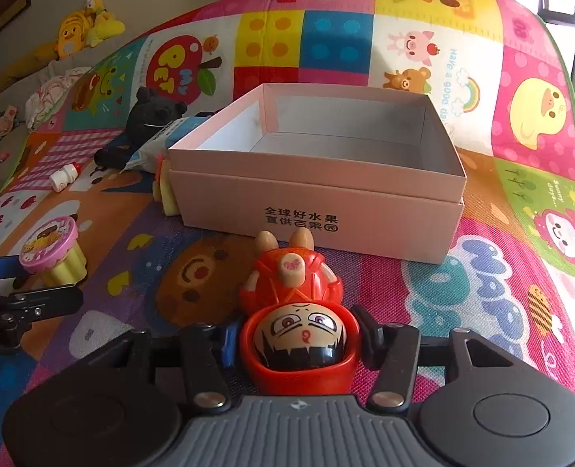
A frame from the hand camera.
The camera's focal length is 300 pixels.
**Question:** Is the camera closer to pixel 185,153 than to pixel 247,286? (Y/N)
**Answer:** N.

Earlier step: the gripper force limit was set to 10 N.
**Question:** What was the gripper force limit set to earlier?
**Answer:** 10 N

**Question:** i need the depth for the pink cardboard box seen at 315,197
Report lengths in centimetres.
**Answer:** ~18.3 centimeters.

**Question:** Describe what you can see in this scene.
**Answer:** A red toy figure with a cartoon face sits between black gripper fingers on a colorful patterned cloth. Behind it is an open pink box with dark writing on its front. A dark plush-looking item and a few other small objects lie to the left, with yellow toys farther back.

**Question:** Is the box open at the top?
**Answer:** Yes, the box has no lid on and its inside is visible.

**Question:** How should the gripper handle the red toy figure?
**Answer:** Close the fingers gently on both sides of its body and lift it slowly so it doesn't slip or tip.

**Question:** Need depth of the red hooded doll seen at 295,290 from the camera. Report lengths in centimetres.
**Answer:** ~11.6 centimeters.

